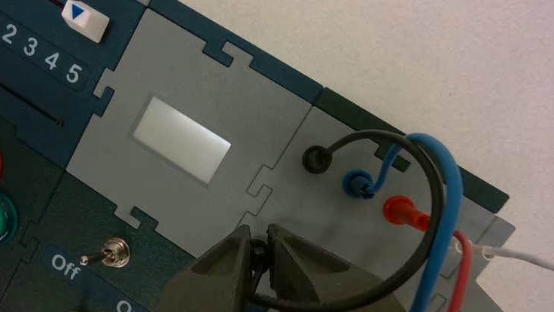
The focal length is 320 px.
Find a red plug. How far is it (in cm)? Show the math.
Position in the image: (402, 214)
Opposite edges: (404, 224), (410, 200)
Size in pixels = sqrt((410 - 404)^2 + (224 - 200)^2) = 25 px
Real size: about 1.2 cm
Depth = focal length * real size / size in pixels = 320 * 1.2 / 25 = 15.4 cm
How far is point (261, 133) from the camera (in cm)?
16.1
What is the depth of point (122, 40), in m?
0.168
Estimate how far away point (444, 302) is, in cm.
15.4
